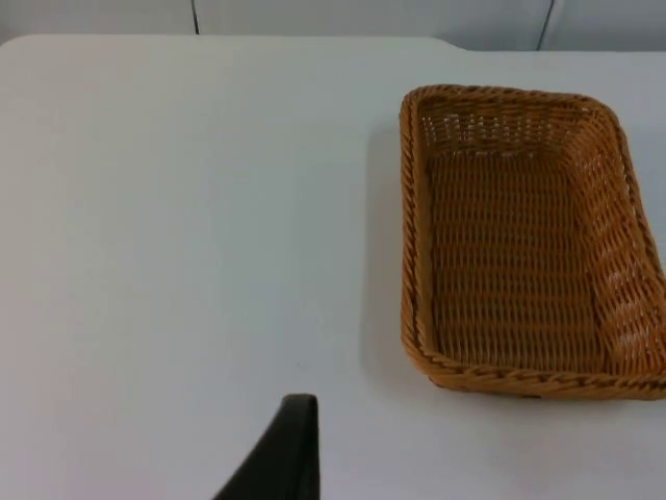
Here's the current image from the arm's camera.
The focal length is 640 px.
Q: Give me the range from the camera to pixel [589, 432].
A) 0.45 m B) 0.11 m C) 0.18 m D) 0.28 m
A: A
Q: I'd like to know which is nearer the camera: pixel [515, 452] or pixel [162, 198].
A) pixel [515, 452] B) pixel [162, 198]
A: A
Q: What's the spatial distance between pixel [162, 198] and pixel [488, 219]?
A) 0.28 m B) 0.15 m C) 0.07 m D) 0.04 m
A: A
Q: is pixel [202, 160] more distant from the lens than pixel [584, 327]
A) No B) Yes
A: B
